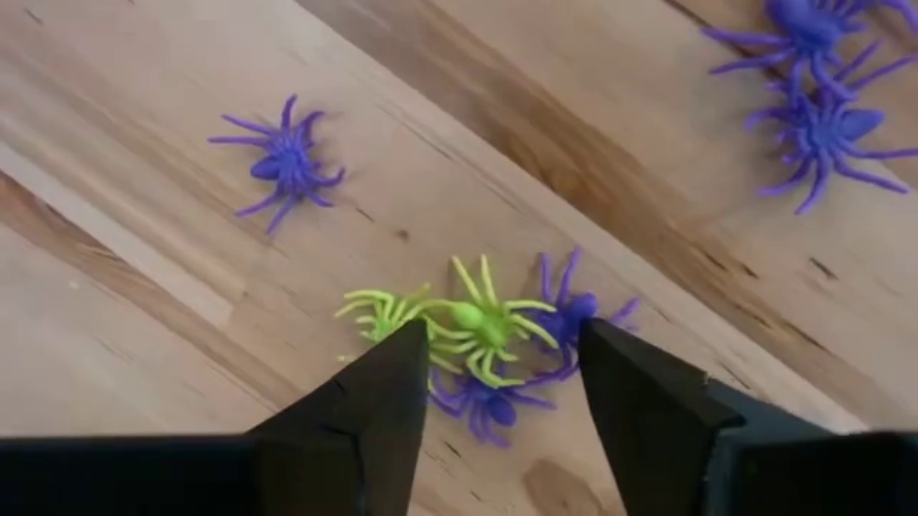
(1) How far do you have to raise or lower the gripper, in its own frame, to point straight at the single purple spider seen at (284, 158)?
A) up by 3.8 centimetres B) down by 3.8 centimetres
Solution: A)
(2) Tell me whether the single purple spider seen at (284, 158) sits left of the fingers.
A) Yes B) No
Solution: A)
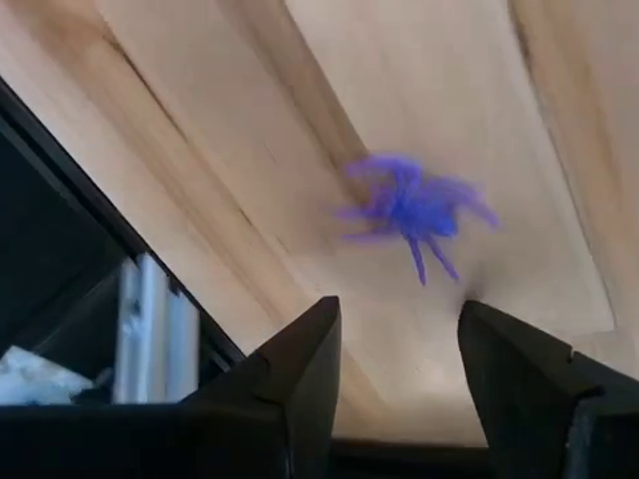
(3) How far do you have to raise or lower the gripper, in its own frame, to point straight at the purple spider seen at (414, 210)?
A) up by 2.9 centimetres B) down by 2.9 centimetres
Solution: A)
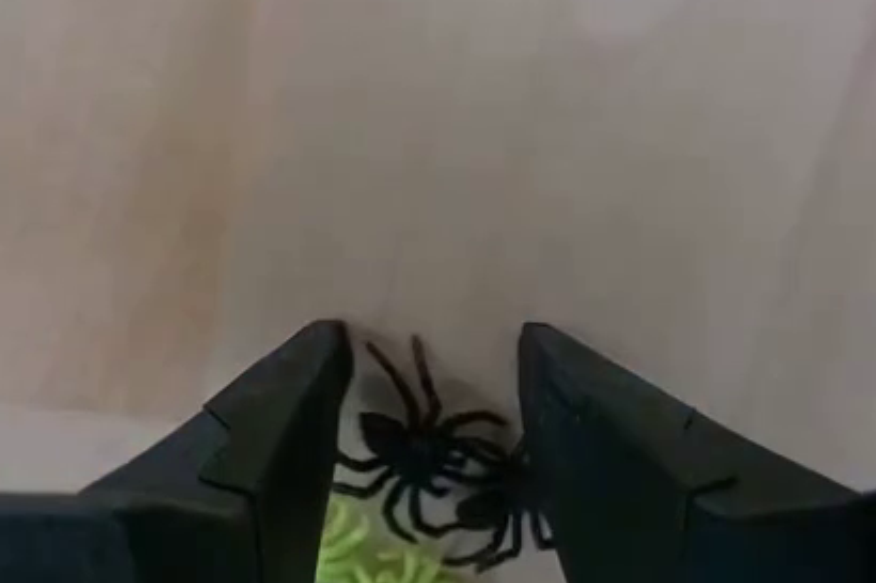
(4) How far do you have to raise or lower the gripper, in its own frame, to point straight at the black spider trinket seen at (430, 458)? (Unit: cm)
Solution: Down by 1.6 centimetres
